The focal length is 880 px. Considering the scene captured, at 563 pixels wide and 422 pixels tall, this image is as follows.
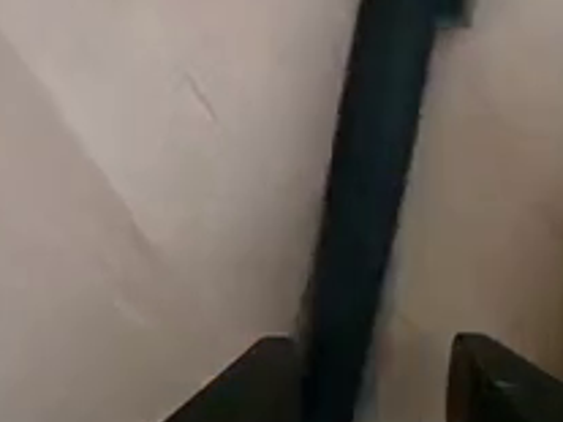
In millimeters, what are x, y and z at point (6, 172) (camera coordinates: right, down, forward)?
(-38, -5, 124)

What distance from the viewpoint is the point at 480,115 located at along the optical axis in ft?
0.362

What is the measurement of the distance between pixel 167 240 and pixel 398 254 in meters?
0.031

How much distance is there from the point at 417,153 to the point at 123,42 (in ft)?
0.138

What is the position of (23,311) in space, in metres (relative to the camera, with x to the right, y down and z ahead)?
(-0.037, 0.014, 0.126)

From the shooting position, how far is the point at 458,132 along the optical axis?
11.1 centimetres

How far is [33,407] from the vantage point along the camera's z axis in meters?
0.126

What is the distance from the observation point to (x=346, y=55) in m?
0.113

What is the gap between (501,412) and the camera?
0.083 metres

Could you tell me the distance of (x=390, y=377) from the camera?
116mm

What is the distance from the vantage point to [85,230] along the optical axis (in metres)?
0.122

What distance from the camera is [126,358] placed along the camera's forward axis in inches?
4.84

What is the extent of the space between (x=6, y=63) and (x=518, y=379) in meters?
0.080

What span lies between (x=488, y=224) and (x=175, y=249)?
42mm

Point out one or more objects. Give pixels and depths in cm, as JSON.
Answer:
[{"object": "black stick", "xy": [376, 161], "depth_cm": 10.8}]
